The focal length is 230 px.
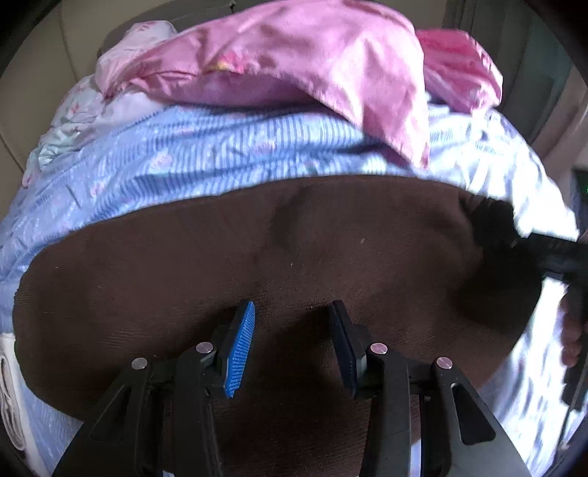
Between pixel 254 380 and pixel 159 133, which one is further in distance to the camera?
pixel 159 133

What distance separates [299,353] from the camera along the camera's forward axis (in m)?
0.109

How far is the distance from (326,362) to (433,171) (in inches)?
9.10

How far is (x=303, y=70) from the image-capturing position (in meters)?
0.180

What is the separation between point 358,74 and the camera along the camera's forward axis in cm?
18.9

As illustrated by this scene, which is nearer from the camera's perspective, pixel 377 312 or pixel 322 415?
pixel 322 415

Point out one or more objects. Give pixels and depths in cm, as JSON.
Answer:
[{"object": "blue striped bed sheet", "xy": [184, 154], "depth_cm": 19.0}, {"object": "pink blanket", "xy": [312, 62], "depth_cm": 17.7}]

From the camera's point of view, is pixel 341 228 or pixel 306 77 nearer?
pixel 341 228

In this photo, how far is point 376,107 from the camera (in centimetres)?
20.0

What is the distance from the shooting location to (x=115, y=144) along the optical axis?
21.7 centimetres

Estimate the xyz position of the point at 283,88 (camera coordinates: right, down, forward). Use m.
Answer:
(-0.009, -0.176, 0.203)

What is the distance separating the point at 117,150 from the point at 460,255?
391 mm

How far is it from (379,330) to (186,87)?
0.338 metres

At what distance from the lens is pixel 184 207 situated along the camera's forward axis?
5.96 inches

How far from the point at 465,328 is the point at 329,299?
105 mm

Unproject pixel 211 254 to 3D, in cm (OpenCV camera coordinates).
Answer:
(-5.0, 0.4, 13.5)

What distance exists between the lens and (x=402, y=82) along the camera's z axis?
188mm

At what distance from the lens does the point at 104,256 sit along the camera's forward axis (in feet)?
0.397
